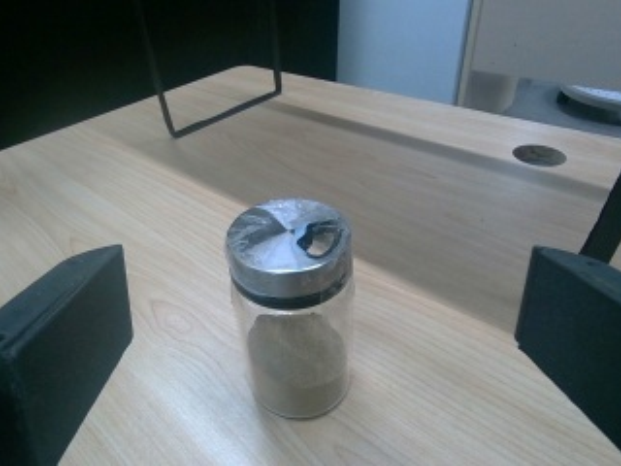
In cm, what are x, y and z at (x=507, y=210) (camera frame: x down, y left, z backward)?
(-2.2, -19.7, -43.7)

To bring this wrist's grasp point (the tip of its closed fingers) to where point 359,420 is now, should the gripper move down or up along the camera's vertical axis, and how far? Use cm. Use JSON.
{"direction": "down", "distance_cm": 10.7}

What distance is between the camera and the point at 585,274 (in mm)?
75

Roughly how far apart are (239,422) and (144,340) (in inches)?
4.21

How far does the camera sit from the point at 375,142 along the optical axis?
59.0 cm

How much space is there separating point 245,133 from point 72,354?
0.61m

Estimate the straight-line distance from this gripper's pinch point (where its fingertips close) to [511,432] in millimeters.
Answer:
207

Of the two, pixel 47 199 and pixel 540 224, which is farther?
pixel 47 199

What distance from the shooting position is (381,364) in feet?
0.95

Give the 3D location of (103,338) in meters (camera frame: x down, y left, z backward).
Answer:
(0.021, 0.041, -0.082)

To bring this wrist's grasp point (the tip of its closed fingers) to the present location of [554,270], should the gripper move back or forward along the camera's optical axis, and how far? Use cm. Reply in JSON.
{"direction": "back", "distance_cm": 3.3}

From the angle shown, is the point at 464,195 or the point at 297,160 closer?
the point at 464,195

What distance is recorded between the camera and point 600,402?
0.242ft

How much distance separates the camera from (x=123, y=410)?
268mm

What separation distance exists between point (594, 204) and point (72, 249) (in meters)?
0.53

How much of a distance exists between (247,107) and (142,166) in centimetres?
24.1

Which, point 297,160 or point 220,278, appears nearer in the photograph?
point 220,278

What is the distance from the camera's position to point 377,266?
14.83 inches

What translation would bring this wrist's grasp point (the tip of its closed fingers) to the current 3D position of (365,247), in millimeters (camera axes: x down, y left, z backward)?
(7, -49, -288)

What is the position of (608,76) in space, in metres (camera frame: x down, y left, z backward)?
(-0.506, -0.961, -1.420)

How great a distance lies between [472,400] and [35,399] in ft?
0.85

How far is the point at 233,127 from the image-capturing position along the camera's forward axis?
2.204 ft

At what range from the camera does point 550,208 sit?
1.425 ft

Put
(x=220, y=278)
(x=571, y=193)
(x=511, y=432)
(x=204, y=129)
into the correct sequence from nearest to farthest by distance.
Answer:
(x=511, y=432) < (x=220, y=278) < (x=571, y=193) < (x=204, y=129)

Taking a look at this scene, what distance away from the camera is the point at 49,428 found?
64 millimetres

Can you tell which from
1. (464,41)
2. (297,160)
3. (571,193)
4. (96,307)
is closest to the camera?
(96,307)

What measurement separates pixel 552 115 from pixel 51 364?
2417 millimetres
